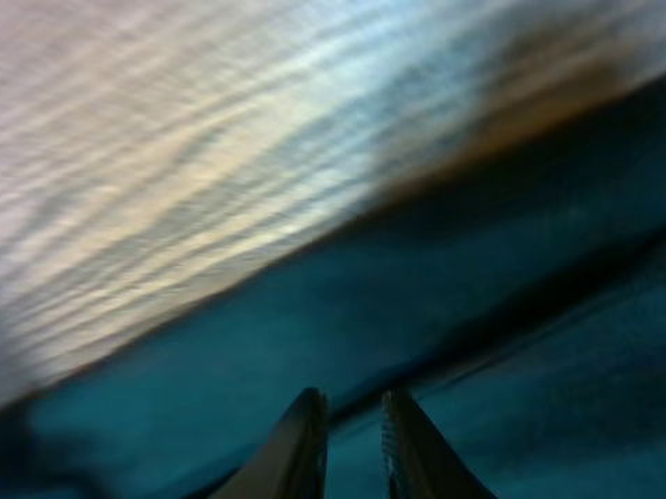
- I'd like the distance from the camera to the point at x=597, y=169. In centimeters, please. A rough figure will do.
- ~10cm.
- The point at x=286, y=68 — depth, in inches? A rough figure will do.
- ~5in.
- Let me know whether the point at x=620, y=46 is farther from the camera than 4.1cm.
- Yes.
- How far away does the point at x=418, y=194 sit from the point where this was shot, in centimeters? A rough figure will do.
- ~12cm.
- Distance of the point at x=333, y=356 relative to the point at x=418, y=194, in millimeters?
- ~64mm.
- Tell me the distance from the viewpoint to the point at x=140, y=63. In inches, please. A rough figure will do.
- ~5in.
